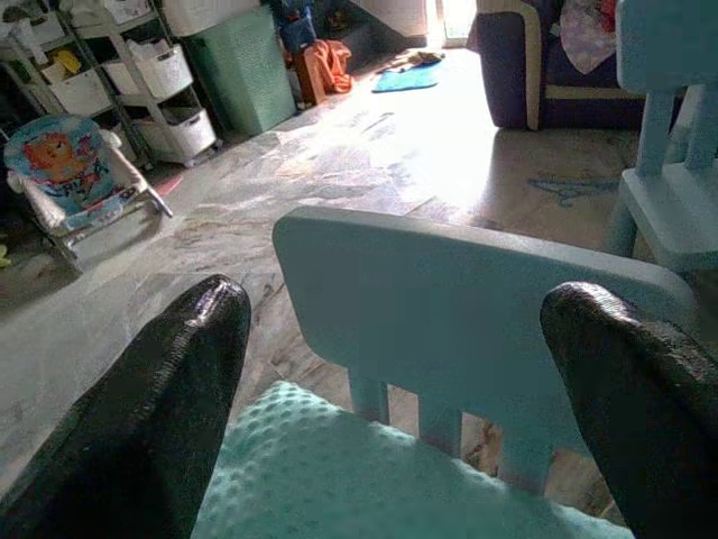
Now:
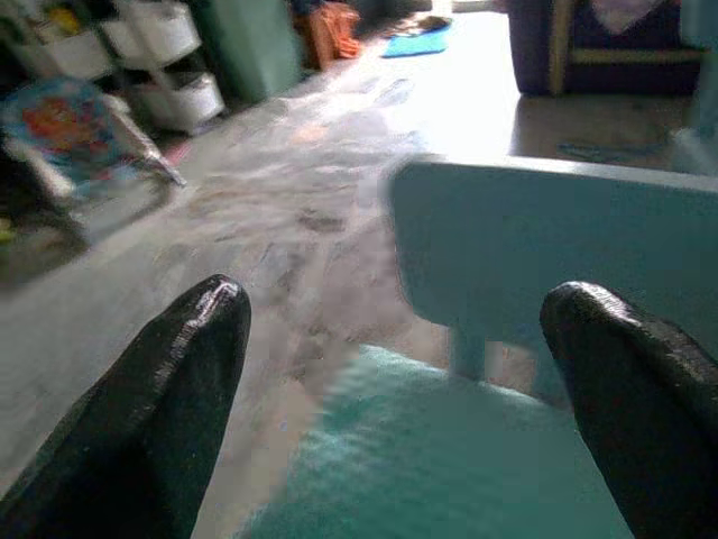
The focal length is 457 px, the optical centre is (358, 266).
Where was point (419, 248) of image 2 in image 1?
[305, 292]
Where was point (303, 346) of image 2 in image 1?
[265, 375]
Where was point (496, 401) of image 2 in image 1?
[374, 441]
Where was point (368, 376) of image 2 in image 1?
[263, 412]
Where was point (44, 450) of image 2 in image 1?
on the gripper
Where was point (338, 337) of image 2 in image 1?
[298, 368]
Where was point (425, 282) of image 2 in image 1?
[315, 324]
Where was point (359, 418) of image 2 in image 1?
[247, 453]
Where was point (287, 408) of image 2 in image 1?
hidden
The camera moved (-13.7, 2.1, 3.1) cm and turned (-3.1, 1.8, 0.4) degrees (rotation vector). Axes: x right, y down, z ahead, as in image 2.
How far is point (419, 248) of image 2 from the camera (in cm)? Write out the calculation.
In image 1: (305, 292)
Lens distortion: small
Without the rotation = (305, 292) rotated by (3.1, -1.8, -0.4) degrees = (291, 268)
Disparity in x = 291 − 419 = -128 px
Pixels from centre = 291 − 358 = -67 px
Depth = (focal length × move right − pixels from centre × move ahead) / disparity = (457 × (-13.7) − (-67) × 3.1) / (-128) = (-6260.9 − (-207.7)) / (-128) = -6053.2 / (-128) = 47.3 cm
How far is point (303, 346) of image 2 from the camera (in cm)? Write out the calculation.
In image 1: (265, 375)
Lens distortion: small
Without the rotation = (265, 375) rotated by (3.1, -1.8, -0.4) degrees = (252, 351)
Disparity in x = 252 − 303 = -51 px
Pixels from centre = 252 − 358 = -106 px
Depth = (focal length × move right − pixels from centre × move ahead) / disparity = (457 × (-13.7) − (-106) × 3.1) / (-51) = (-6260.9 − (-328.6)) / (-51) = -5932.3 / (-51) = 116.3 cm
